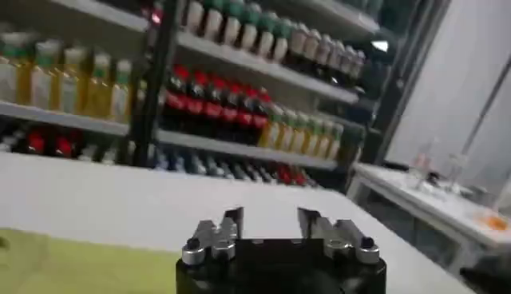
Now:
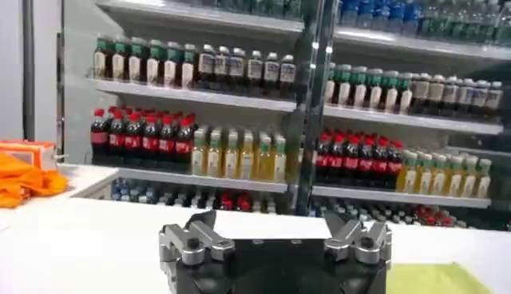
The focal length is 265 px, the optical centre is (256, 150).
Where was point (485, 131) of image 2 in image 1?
[344, 98]
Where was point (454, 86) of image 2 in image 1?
[327, 47]
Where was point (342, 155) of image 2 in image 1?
[204, 100]
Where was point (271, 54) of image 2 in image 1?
out of view
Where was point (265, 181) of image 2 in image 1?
[97, 118]
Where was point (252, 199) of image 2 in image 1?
[85, 142]
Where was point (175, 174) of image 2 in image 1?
out of view
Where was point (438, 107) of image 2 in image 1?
[310, 65]
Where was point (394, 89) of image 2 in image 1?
[269, 34]
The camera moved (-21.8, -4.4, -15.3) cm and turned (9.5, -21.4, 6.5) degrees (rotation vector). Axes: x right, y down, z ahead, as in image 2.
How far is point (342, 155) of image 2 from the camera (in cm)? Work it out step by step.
In image 1: (204, 100)
Lens distortion: small
Corrected for the turn = (204, 100) rotated by (-9.5, 21.4, -6.5) degrees = (301, 146)
Shift in x = 301 - 342 = -41 px
Pixels from centre = 301 - 256 = 45 px
Depth = (focal length * move right - pixels from centre * move ahead) / shift = (265 * (-21.8) - 45 * (-15.3)) / (-41) = (-5777 - (-688.5)) / (-41) = -5088.5 / (-41) = 124.1 cm
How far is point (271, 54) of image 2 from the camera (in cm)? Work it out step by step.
In image 1: out of view, so can't triangulate
Depth ~ 116.8 cm
